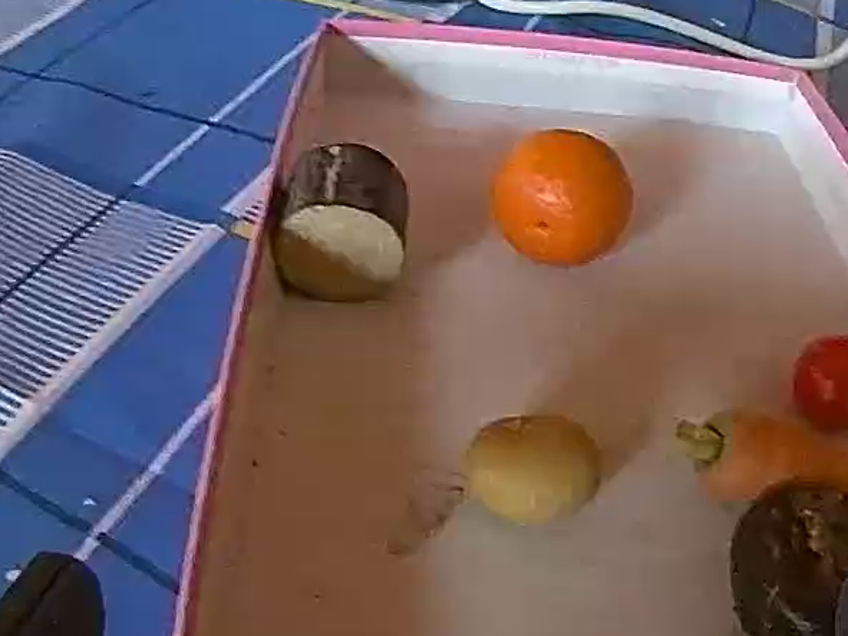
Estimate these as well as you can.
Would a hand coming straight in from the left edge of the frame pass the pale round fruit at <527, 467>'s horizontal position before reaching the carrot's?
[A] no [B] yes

B

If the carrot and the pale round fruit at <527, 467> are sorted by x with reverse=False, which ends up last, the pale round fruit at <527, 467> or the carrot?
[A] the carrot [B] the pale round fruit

A

